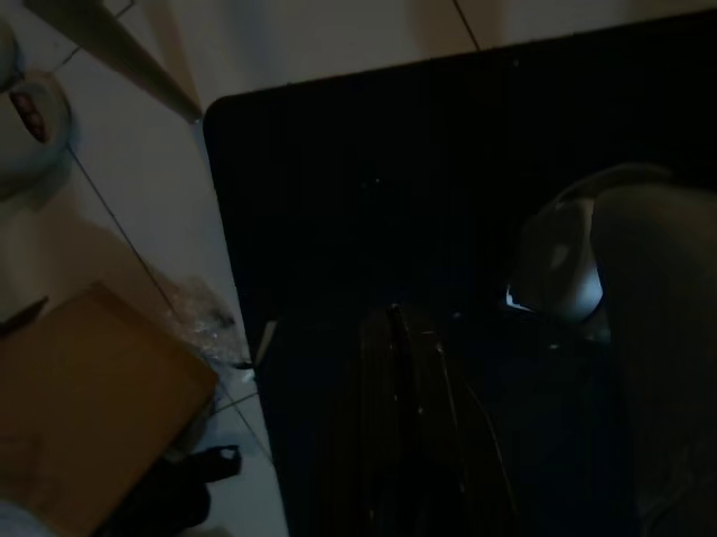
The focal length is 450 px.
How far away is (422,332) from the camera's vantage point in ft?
0.282

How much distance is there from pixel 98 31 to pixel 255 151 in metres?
0.278

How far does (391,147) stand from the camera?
2.044 ft

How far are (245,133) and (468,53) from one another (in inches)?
12.93

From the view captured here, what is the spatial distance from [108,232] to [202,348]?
24.7cm

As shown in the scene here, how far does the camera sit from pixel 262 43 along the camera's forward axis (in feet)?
2.017

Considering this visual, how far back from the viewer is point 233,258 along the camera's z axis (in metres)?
0.693

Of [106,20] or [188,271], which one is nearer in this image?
[106,20]

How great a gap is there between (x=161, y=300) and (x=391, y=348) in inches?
28.92

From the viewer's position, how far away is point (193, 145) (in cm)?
66.3

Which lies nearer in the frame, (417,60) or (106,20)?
(106,20)

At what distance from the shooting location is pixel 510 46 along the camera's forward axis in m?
0.583

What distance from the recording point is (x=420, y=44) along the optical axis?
23.36 inches

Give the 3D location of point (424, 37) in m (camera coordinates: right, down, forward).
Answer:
(0.086, -0.311, 0.591)

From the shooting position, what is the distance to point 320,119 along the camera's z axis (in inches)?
24.73

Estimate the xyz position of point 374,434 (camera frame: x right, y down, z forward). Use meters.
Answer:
(0.002, 0.025, 0.068)

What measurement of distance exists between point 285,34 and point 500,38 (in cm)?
29.0

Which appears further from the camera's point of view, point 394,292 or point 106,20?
point 394,292

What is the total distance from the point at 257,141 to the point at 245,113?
0.139 feet

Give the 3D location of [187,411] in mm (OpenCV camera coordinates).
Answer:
(-261, 213, 671)

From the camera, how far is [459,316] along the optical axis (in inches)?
25.63
